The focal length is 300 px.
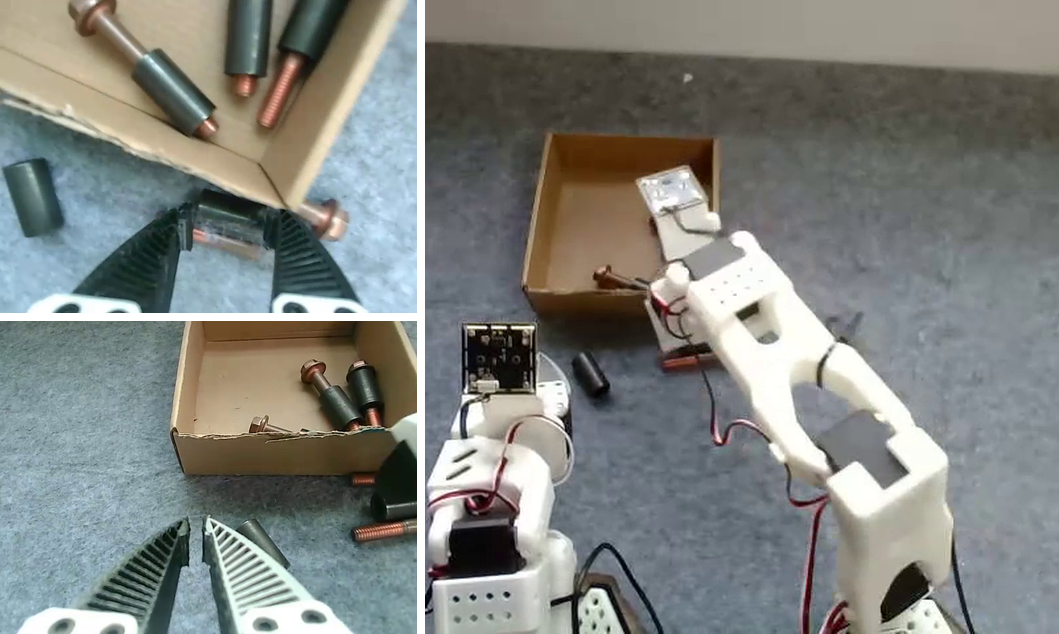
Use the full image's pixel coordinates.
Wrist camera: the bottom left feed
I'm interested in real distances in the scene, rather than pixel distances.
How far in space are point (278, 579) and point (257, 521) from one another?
9.4 centimetres

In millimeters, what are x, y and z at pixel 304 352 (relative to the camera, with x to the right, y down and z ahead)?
(86, -111, 273)

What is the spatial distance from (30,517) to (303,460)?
194mm

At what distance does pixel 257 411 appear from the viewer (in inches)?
9.63

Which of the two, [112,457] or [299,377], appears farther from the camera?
[299,377]

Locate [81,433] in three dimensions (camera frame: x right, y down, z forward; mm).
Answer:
(-106, -37, 255)

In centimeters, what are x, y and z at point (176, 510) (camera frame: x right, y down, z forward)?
(-2.2, 2.2, 20.8)

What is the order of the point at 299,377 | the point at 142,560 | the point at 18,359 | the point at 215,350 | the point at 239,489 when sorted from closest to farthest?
the point at 142,560
the point at 239,489
the point at 299,377
the point at 215,350
the point at 18,359

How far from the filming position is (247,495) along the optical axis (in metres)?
0.209

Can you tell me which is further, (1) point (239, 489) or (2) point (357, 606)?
(1) point (239, 489)

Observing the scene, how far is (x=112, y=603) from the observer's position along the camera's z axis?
0.280 ft

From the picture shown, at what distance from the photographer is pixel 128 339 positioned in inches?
12.38

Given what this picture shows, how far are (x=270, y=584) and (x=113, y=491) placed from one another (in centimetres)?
15.9

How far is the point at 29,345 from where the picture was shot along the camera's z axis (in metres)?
0.328

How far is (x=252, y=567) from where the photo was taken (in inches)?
3.88

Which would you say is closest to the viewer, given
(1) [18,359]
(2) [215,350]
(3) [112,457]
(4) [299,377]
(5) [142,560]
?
(5) [142,560]

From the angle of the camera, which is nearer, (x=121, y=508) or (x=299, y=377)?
(x=121, y=508)

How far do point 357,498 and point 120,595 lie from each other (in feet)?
0.548

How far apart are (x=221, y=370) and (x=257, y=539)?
16.3 cm

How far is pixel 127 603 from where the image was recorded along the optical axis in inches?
3.37

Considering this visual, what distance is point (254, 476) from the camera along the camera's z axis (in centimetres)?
21.6

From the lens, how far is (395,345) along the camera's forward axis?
210 mm

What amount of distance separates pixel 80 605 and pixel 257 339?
0.276m
